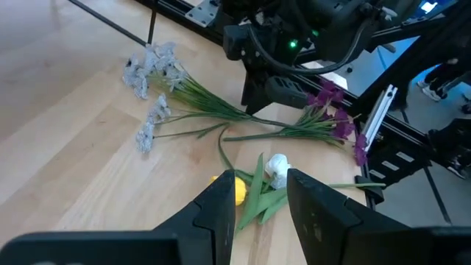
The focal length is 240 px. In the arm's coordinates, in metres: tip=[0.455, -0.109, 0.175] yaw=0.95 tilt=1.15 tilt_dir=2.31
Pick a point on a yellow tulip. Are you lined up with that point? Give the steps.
Yellow tulip: pixel (241, 190)
Spot straight below the gripper: below the image
Error right in the image ≈ 0.060 m
Error up in the image ≈ 0.083 m
Image right, in the arm's axes = (cos(yaw), sin(yaw)) = (cos(0.95), sin(0.95)) = (0.582, 0.813)
Image up, in the arm's axes = (-sin(yaw), cos(yaw)) = (-0.813, 0.582)
Move = error right × image right + error up × image up = 0.060 × (0.582, 0.813) + 0.083 × (-0.813, 0.582) = (-0.033, 0.097) m
New position = tip + move = (0.455, -0.109) + (-0.033, 0.097) = (0.422, -0.012) m
Length of the move = √((-0.033)² + 0.097²) = 0.102 m
Lined up (within 0.02 m)? 0.102 ≥ 0.02, so no
